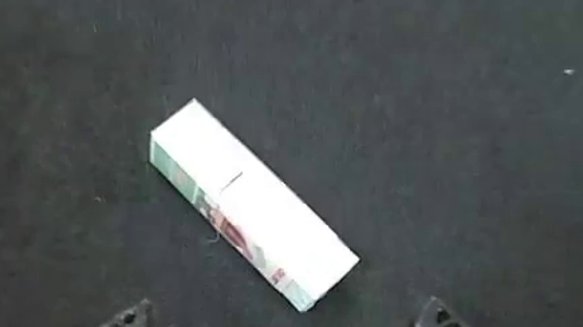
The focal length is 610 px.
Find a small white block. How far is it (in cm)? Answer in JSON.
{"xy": [252, 207], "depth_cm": 17.5}
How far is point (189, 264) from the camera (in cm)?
18.5
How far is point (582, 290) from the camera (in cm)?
19.3
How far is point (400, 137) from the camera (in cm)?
20.1
